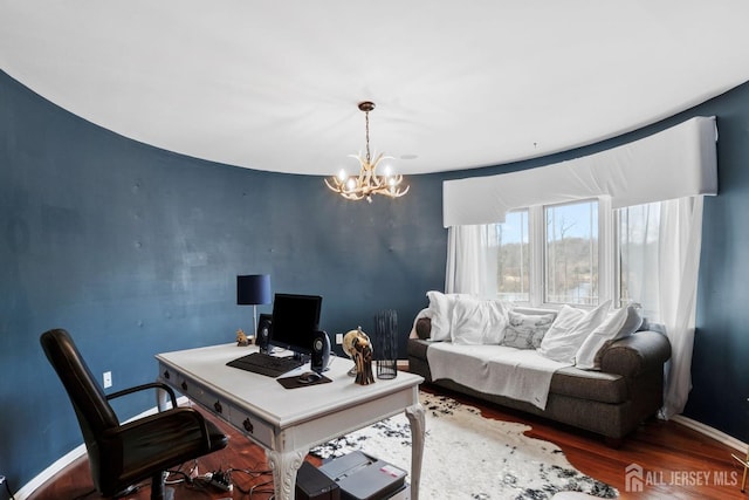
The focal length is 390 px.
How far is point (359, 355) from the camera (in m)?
1.848
